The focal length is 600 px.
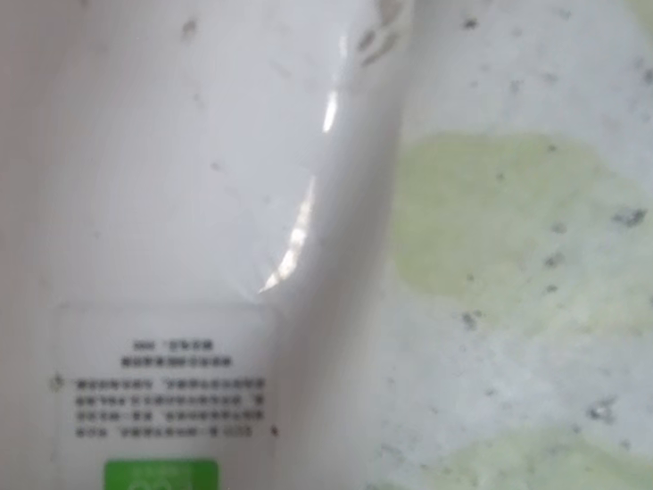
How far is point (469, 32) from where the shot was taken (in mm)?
87

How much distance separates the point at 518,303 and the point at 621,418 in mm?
21

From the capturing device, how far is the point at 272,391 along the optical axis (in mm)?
79

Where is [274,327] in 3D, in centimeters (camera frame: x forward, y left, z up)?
(7.7, 0.7, -0.9)

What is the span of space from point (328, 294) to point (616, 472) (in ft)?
0.175

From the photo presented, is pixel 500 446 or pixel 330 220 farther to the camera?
pixel 500 446

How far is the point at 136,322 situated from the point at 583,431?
67mm

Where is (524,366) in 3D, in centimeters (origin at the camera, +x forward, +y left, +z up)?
(10.0, -2.7, -1.6)

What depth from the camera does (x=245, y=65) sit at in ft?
0.223

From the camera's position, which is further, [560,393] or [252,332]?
[560,393]

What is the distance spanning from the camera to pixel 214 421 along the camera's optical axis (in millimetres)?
78

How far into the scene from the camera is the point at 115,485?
0.249 feet

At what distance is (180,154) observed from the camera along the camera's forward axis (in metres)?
0.068

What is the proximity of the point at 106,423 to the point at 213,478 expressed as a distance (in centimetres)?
1.6

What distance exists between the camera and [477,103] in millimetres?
90

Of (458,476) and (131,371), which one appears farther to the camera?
(458,476)

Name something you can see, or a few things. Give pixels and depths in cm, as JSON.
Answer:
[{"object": "white remote control", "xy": [177, 189], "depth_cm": 6.9}]

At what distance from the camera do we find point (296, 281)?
7.6cm
